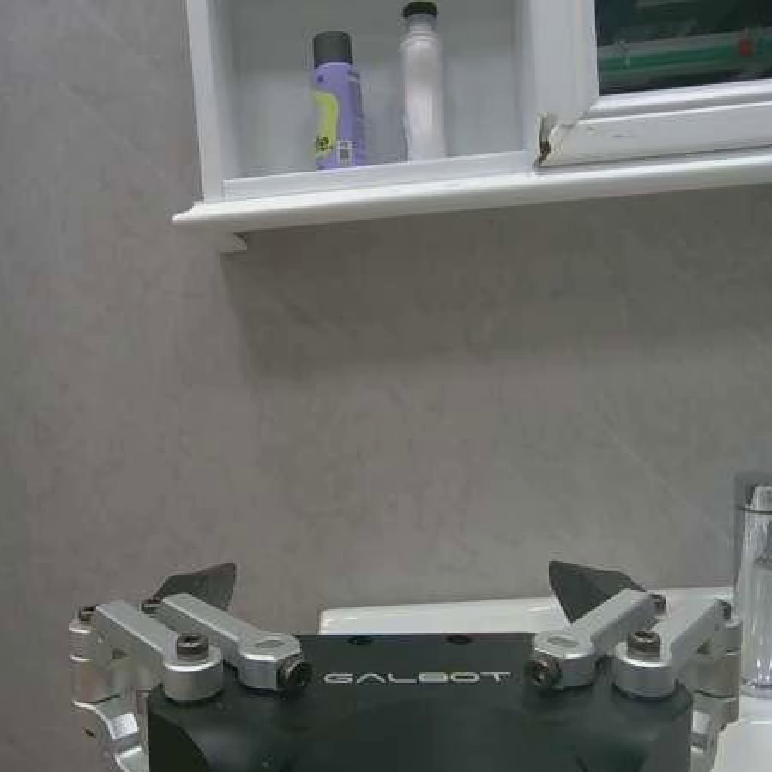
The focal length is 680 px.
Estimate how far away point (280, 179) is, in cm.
55.7
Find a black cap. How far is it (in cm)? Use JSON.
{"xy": [331, 47], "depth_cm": 57.4}
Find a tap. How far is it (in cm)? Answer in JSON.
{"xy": [771, 570], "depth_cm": 55.8}
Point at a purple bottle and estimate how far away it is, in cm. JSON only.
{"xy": [340, 141], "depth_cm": 57.1}
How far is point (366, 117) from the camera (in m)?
0.65
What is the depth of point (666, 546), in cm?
66.1
